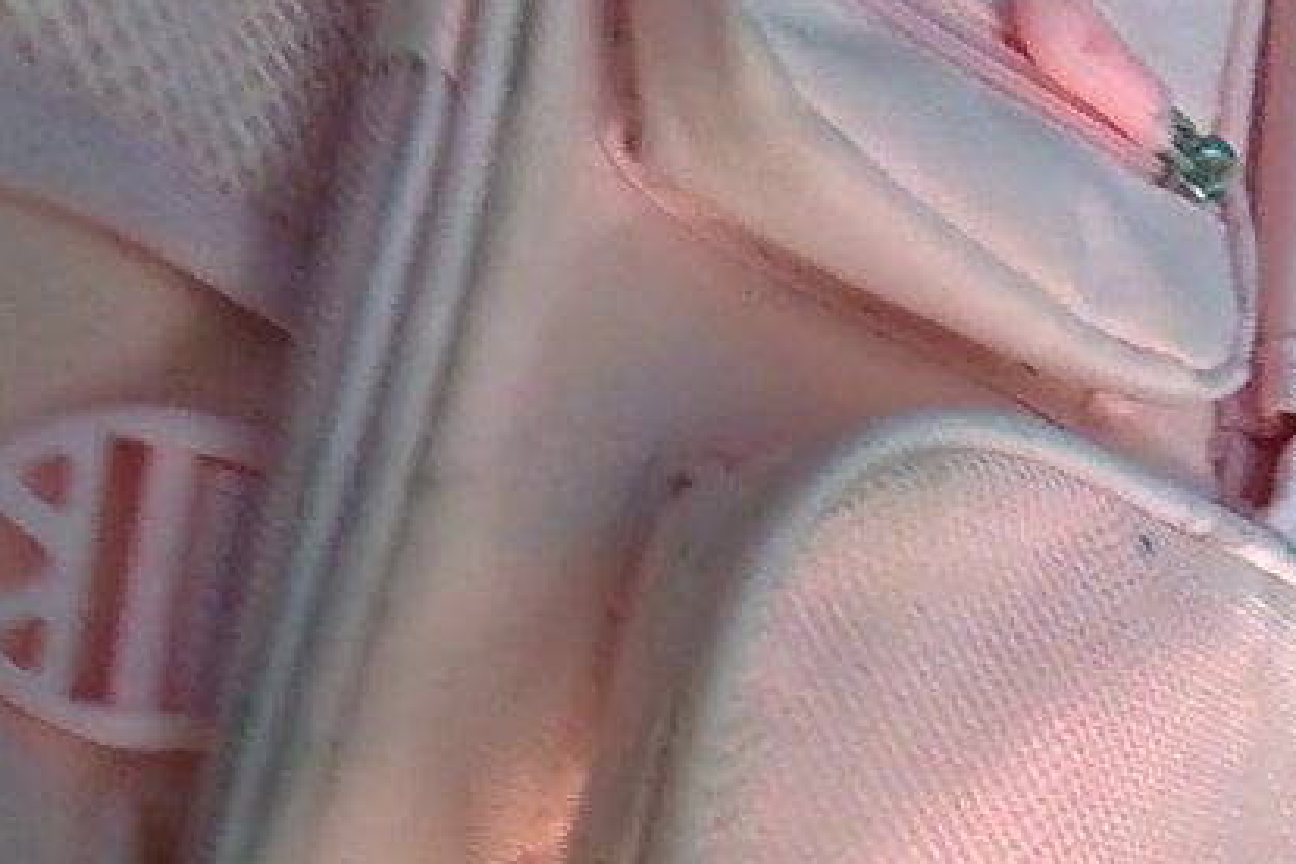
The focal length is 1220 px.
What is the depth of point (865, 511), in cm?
12.0
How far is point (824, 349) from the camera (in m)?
0.150
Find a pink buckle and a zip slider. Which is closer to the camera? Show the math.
Pink buckle: pixel (92, 546), depth: about 11.3 cm
Zip slider: pixel (1050, 14), depth: about 15.1 cm
Compare the depths: 11.3 < 15.1
Closer: pink buckle
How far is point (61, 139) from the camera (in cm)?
11.1
